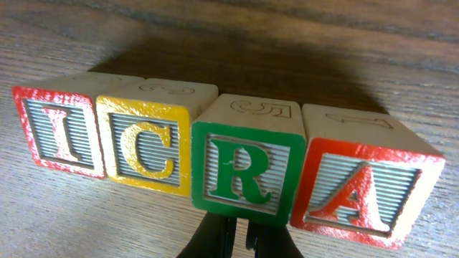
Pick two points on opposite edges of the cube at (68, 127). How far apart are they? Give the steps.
True size ≈ 3.6 cm
Endpoints: (60, 169), (79, 73)
Size in pixels = √((79 − 60)² + (169 − 73)²) = 98 px
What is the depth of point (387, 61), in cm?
7.3
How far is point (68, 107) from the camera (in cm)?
7.1
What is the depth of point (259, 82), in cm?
8.5
